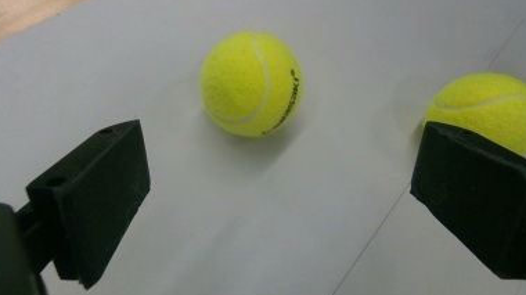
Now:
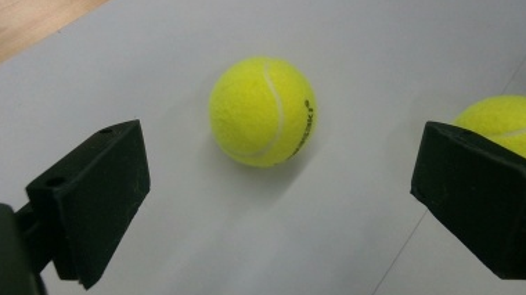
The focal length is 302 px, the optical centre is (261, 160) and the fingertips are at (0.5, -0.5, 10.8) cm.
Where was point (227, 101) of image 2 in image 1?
[217, 68]
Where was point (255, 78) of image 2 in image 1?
[244, 46]
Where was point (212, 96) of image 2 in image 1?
[204, 65]
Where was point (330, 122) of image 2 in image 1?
[317, 100]
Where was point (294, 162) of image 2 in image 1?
[282, 133]
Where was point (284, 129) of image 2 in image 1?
[271, 94]
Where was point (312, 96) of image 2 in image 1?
[297, 68]
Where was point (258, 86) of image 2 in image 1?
[246, 53]
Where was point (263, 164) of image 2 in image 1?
[252, 133]
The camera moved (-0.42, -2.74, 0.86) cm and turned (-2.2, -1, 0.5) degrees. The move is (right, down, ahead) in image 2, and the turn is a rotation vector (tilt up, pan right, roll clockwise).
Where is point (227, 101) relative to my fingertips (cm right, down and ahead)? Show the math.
Match in image 1: (217, 68)
Lens distortion: small
Without the rotation = (217, 68) rotated by (2.2, 1, -0.5) degrees = (221, 56)
Shift in y = 56 − 101 = -45 px
Pixels from centre = 56 − 160 = -104 px
Depth = (focal length × move down − pixels from centre × move ahead) / shift = (302 × (-2.74) − (-104) × 0.86) / (-45) = (-827.48 − (-89.44)) / (-45) = -738.04 / (-45) = 16.4 cm
Right of the camera = (x − centre x) × depth / focal length = (227 − 261) × 16.4 / 302 = -1.8 cm
Down from the camera = (y − centre y) × depth / focal length = (101 − 160) × 16.4 / 302 = -3.2 cm
Offset = (right, down, depth) − fingertips = (-1.8, -3.2, 16.4) − (0.5, -0.5, 10.8) = (-2.3, -2.7, 5.6) cm
Would closing now pinch that exact spot? no
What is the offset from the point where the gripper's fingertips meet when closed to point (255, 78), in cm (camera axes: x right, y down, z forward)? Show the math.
Match in image 1: (244, 46)
Lens distortion: small
Without the rotation = (244, 46) rotated by (2.2, 1, -0.5) degrees = (248, 33)
Shift in y = 33 − 78 = -45 px
Pixels from centre = 33 − 160 = -127 px
Depth = (focal length × move down − pixels from centre × move ahead) / shift = (302 × (-2.74) − (-127) × 0.86) / (-45) = (-827.48 − (-109.22)) / (-45) = -718.26 / (-45) = 16.0 cm
Right of the camera = (x − centre x) × depth / focal length = (255 − 261) × 16.0 / 302 = -0.3 cm
Down from the camera = (y − centre y) × depth / focal length = (78 − 160) × 16.0 / 302 = -4.3 cm
Offset = (right, down, depth) − fingertips = (-0.3, -4.3, 16.0) − (0.5, -0.5, 10.8) = (-0.8, -3.8, 5.2) cm
Would closing now pinch that exact spot? no
